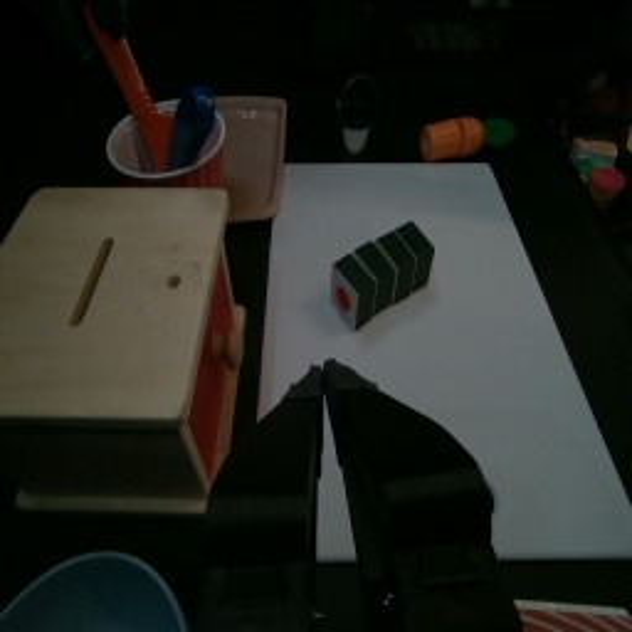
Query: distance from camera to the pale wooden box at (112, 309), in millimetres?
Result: 177
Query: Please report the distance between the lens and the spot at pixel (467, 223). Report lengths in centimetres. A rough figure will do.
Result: 32
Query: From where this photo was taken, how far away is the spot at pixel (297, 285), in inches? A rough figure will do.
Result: 11
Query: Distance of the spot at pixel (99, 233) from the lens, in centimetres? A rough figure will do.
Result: 20
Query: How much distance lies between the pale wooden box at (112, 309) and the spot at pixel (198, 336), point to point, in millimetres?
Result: 45
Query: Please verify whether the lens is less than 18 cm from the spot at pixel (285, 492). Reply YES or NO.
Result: YES
